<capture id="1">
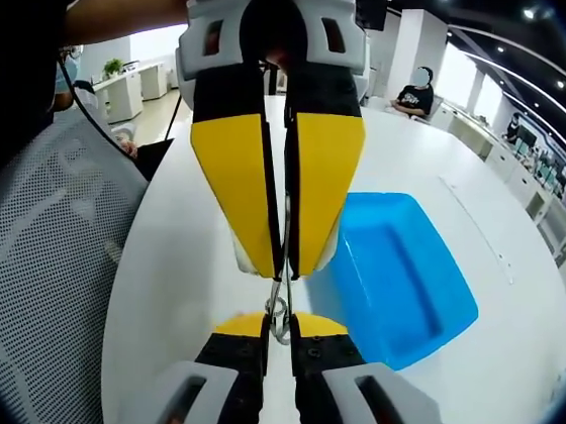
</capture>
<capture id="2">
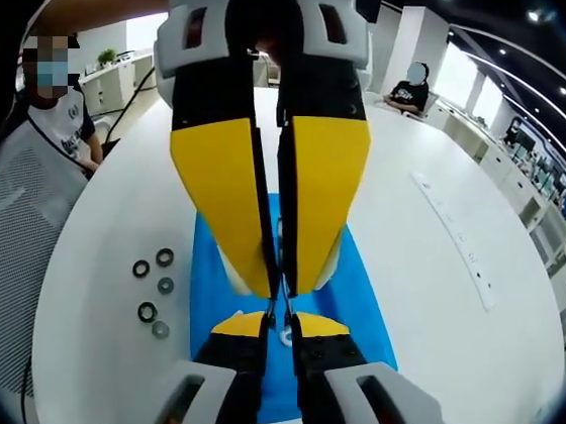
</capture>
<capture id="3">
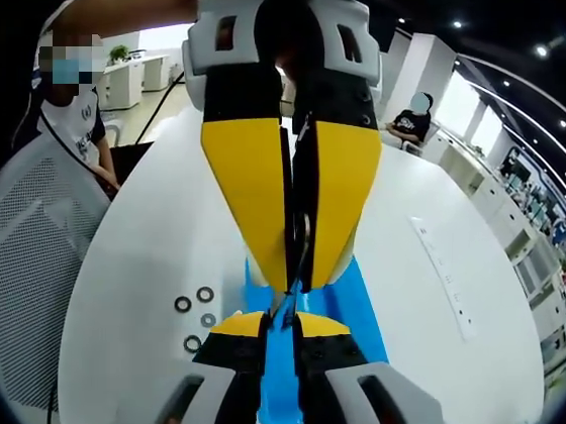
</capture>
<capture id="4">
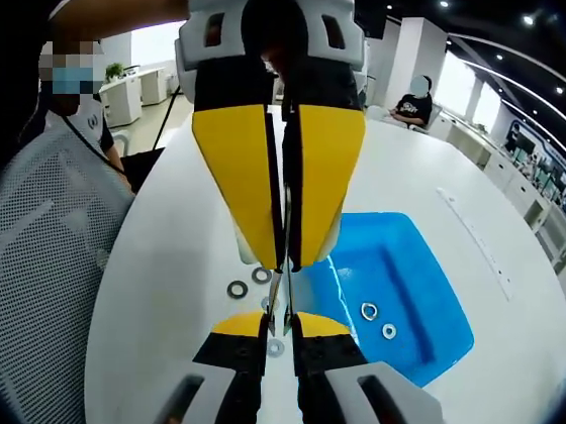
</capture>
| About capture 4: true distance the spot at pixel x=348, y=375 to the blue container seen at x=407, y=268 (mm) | 187 |
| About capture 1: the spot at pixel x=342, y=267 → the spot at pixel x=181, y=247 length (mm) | 159 |
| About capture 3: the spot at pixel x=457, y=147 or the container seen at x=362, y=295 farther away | spot at pixel x=457, y=147 |
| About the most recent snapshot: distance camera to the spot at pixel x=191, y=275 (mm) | 187 |
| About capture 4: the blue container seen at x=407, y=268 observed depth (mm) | 199 |
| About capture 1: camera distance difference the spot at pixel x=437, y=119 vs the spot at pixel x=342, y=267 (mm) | 2030 |
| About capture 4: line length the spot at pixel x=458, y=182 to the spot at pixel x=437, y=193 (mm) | 194 |
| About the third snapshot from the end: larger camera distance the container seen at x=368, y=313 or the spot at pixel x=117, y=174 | spot at pixel x=117, y=174 |
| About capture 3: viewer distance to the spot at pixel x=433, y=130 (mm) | 1756 |
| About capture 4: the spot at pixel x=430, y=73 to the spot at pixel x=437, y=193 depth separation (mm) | 2308 |
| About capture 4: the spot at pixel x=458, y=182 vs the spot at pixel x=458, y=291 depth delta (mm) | 260 |
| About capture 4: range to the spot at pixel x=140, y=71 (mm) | 2894 |
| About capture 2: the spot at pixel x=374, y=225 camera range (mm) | 253 |
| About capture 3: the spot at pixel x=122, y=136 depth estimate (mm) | 1694 |
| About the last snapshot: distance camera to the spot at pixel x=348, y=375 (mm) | 52 |
